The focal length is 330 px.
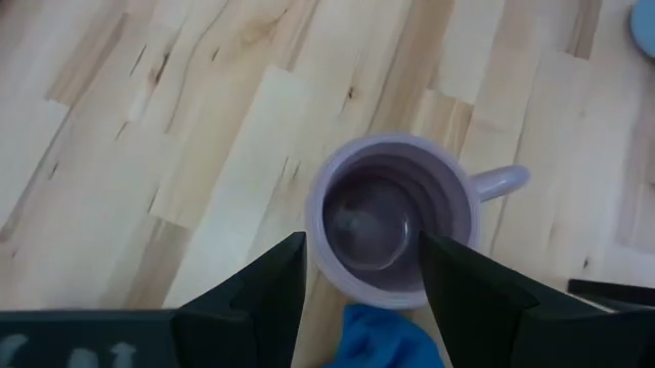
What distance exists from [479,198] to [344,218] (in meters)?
0.102

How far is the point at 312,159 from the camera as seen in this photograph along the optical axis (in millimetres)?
265

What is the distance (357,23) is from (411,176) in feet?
0.574

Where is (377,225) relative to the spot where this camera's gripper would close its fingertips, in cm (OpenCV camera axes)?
(2.3, 0.8, 12.9)

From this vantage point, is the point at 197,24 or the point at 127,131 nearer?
the point at 127,131

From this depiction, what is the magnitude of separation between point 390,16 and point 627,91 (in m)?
0.223

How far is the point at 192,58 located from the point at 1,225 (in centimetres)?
18.9

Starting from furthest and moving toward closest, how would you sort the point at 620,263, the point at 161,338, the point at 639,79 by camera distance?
the point at 639,79 → the point at 620,263 → the point at 161,338

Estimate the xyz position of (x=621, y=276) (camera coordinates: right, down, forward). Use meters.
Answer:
(0.232, 0.071, 0.261)

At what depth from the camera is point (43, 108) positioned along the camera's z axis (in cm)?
26.0

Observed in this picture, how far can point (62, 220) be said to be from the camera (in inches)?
9.65

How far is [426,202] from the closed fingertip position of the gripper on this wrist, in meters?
0.097

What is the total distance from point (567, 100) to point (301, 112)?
23.4 cm

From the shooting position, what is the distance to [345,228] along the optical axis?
240mm

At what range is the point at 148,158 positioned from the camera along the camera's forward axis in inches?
10.15

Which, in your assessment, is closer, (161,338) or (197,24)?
(161,338)

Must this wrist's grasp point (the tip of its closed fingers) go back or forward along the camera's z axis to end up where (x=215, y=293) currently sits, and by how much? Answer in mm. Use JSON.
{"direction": "back", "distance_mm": 45}

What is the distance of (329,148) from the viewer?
26.8 cm

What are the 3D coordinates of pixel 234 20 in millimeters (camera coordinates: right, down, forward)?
(-83, -144, 285)

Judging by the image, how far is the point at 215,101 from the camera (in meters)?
0.270

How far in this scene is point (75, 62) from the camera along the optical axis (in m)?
0.269

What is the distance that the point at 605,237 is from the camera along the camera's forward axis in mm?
267

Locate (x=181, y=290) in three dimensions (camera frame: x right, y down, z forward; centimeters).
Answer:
(-10.9, 7.6, 24.1)

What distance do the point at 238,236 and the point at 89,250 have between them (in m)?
0.109

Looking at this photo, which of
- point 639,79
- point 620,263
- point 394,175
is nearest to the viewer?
point 394,175

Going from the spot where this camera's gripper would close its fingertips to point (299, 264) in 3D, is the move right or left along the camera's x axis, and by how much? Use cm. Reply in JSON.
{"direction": "left", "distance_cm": 1.9}
